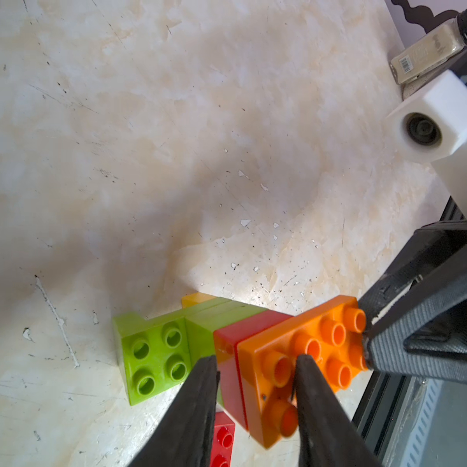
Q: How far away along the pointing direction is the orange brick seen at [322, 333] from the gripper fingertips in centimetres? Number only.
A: 1.4
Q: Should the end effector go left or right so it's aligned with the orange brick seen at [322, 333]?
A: right
